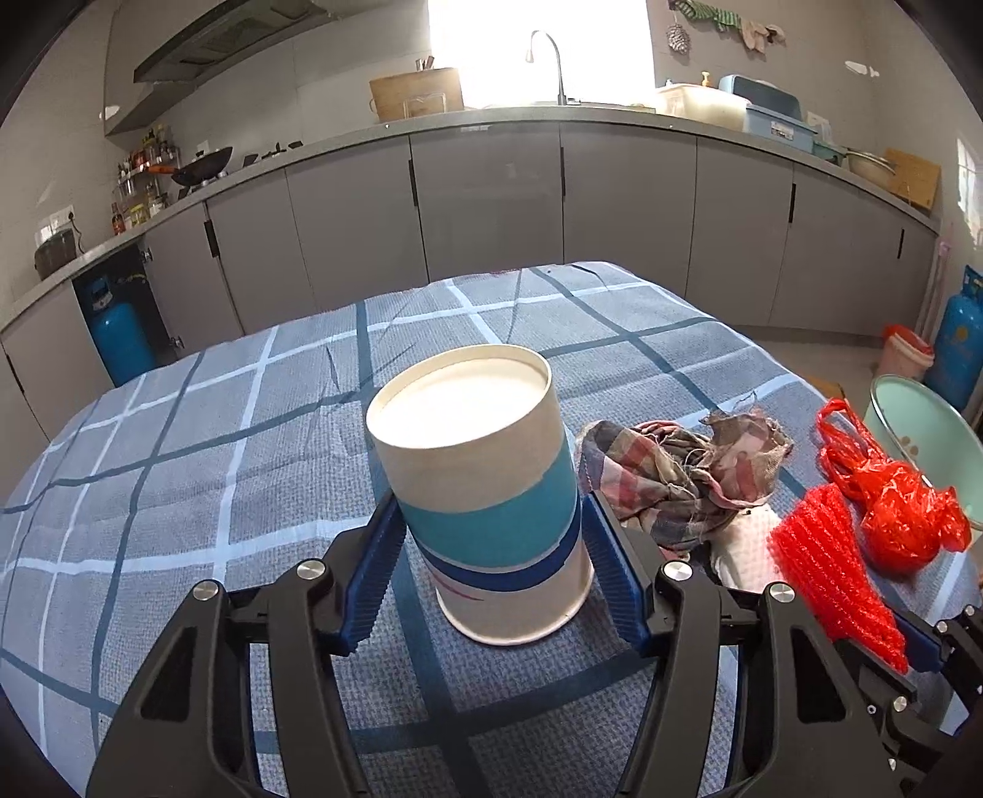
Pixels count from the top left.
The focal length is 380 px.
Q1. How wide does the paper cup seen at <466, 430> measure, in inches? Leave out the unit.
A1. 1.9

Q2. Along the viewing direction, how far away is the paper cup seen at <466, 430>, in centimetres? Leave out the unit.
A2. 8.7

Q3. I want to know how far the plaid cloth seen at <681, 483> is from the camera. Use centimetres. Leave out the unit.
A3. 13.0

